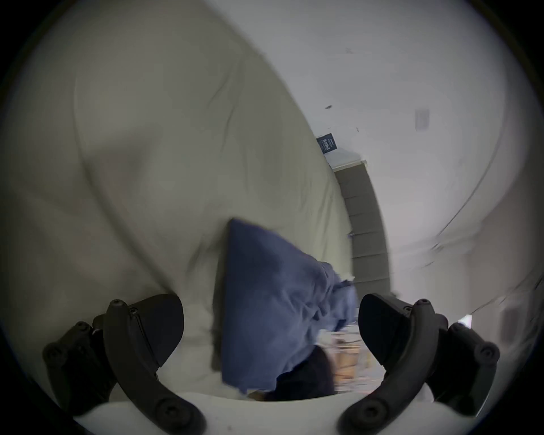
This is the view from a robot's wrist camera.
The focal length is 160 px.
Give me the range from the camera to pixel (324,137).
Approximately 114.6 cm.
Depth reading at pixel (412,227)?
Roughly 231.4 cm.
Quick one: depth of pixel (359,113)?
Its depth is about 90.2 cm.
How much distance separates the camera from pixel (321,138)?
That's 116.0 cm.
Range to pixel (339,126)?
Around 103.7 cm.
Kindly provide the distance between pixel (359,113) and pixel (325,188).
I'd say 78.5 cm.
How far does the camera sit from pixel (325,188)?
The camera is 67.9 cm from pixel (325,188).
